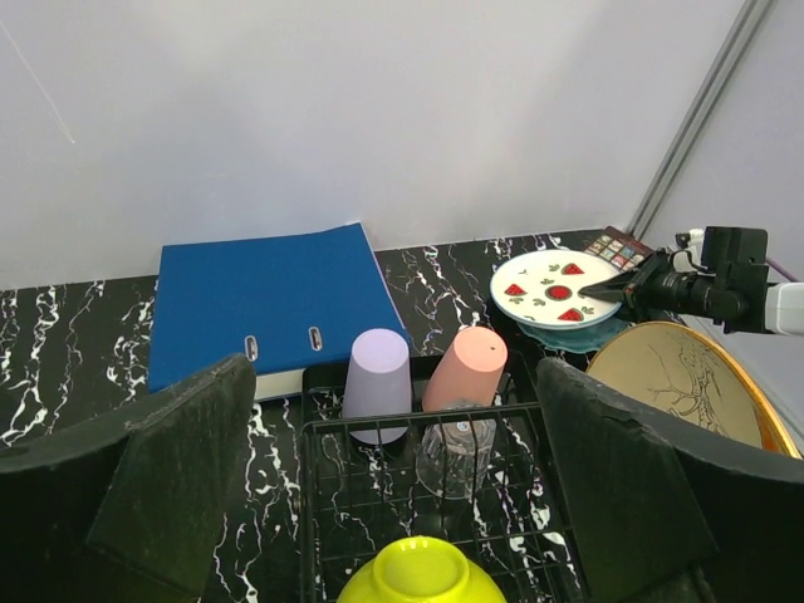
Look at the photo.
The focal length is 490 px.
State whether the lilac cup located at [377, 385] appears left or right of the gripper.
=> left
How far must I push the gripper forward so the fingertips line up with the lilac cup located at [377, 385]? Use millimeters. Write numbers in words.
=> one hundred eighty-seven millimetres
